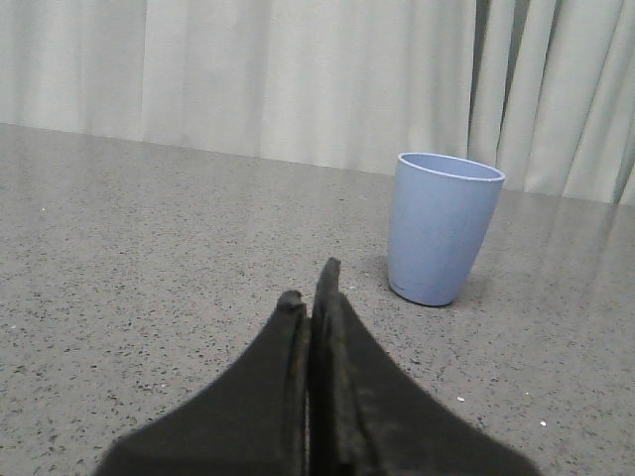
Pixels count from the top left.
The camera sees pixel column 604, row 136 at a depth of 81.0 centimeters.
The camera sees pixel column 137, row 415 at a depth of 22.5 centimeters.
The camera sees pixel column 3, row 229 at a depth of 39.8 centimeters.
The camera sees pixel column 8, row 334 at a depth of 26.8 centimeters.
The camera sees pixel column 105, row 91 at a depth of 74.5 centimeters.
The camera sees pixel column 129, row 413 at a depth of 22.6 centimeters.
